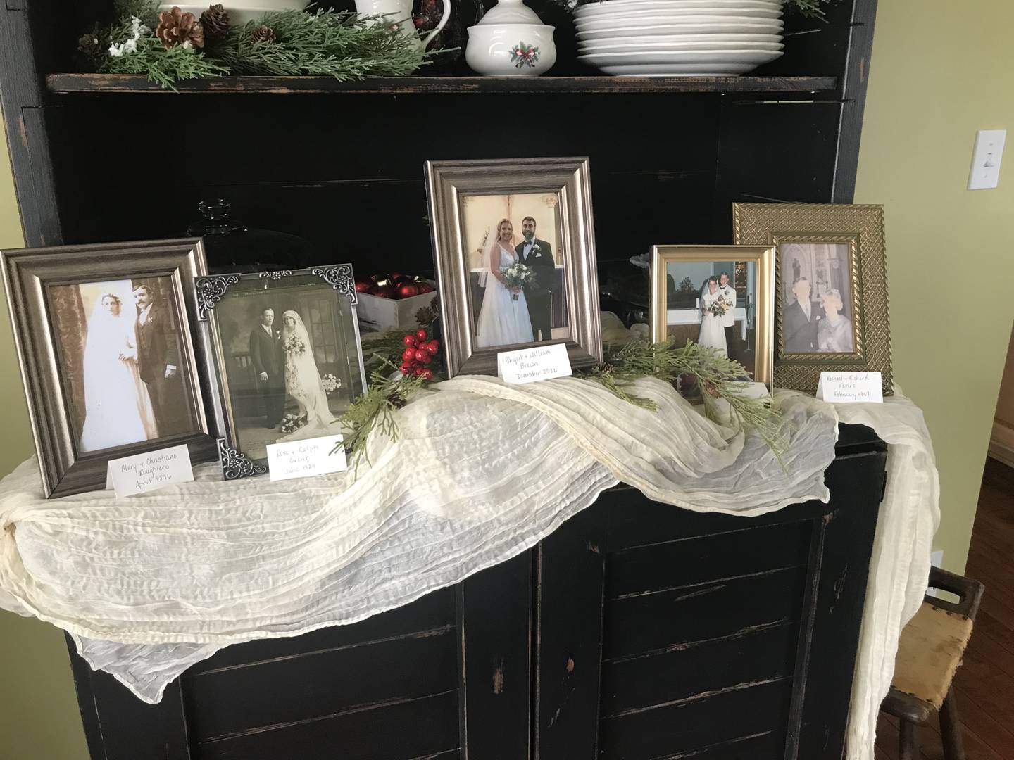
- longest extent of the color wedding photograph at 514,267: 0.17 m
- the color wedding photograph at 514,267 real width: 0.11 m
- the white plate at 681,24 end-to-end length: 0.24 m
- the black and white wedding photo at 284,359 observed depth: 1.29 m
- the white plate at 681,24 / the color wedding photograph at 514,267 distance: 0.34 m
